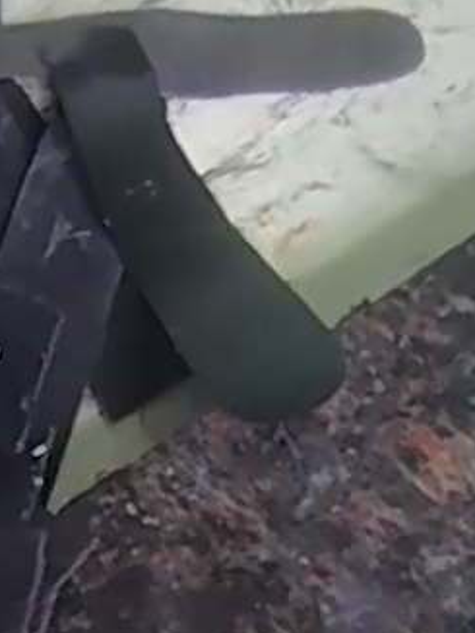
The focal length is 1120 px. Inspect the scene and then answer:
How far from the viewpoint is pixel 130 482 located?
0.885 ft

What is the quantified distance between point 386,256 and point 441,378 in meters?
0.067

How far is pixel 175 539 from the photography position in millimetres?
261

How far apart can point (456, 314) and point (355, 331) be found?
0.027m

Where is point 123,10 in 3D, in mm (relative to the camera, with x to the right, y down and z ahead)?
(-40, -108, 398)

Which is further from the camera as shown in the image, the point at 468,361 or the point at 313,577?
the point at 468,361

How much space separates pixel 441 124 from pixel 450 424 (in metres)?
0.130

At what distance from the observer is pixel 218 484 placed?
26.9 centimetres

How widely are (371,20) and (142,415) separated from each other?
17.6 cm

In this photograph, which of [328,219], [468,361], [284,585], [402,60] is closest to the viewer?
[284,585]

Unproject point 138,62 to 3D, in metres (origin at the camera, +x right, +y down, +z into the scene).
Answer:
(-0.033, -0.085, 0.379)

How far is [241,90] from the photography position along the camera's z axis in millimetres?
381

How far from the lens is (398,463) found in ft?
0.894

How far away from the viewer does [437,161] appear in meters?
0.364

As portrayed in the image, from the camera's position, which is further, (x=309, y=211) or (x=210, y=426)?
(x=309, y=211)

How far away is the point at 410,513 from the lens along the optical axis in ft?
0.869

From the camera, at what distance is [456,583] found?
25.5cm

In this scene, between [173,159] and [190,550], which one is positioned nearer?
[190,550]

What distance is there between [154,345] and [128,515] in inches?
2.44

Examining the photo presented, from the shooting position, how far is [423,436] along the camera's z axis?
0.276 metres

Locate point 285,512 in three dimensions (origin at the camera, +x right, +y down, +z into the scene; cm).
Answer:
(1.1, 4.6, 26.4)

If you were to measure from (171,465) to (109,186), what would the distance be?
103 millimetres

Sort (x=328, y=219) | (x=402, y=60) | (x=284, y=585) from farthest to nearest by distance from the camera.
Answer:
(x=402, y=60), (x=328, y=219), (x=284, y=585)
